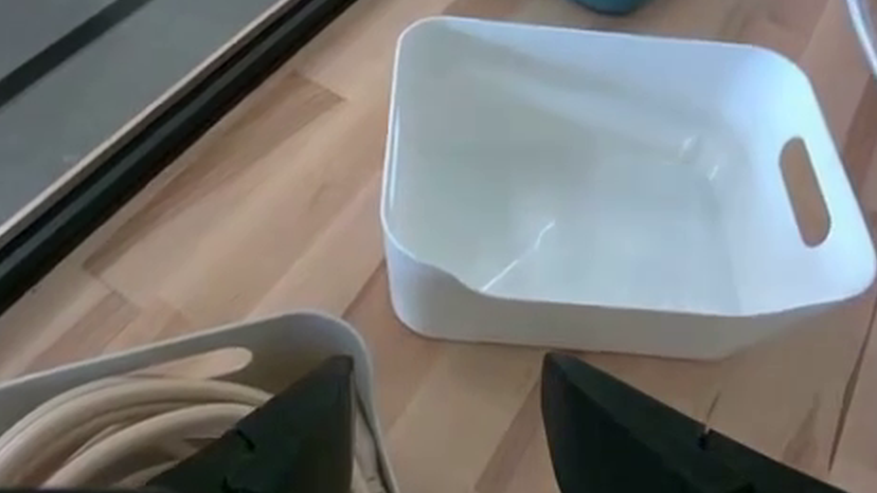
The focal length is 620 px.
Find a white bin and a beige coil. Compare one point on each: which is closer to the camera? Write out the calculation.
White bin: at (614, 188), depth ≈ 34.4 cm
Beige coil: at (124, 425), depth ≈ 18.3 cm
Compare the depths: 18.3 < 34.4
Answer: beige coil
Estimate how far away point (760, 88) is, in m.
0.30
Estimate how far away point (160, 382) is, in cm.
19.2
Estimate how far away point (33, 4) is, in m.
1.74
